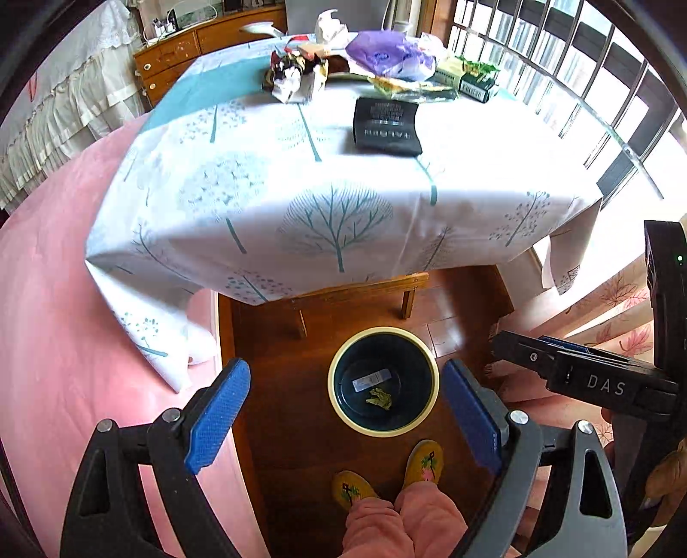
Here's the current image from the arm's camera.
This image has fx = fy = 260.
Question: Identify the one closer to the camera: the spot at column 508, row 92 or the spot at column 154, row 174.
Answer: the spot at column 154, row 174

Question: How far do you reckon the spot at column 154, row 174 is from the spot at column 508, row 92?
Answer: 60.7 cm

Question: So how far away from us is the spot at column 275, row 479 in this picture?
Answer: 63.2 cm

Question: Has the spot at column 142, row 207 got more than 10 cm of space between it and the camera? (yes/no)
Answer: yes

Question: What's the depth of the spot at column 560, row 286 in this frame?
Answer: 37.9 cm

